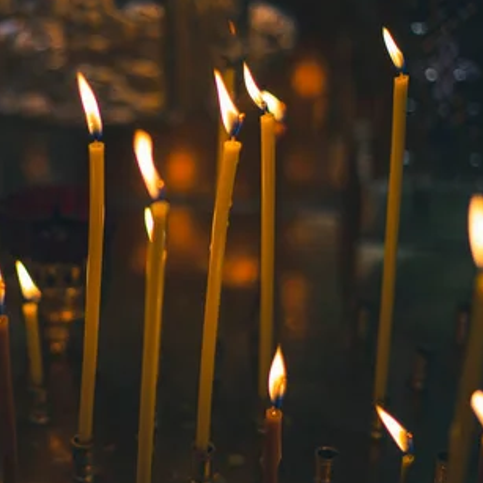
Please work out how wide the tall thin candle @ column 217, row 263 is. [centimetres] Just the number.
0.7
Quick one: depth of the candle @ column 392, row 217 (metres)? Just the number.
0.860
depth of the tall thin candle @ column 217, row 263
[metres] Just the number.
0.814
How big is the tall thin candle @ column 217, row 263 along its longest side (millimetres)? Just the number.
176
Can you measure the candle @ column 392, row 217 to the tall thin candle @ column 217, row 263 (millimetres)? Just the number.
102
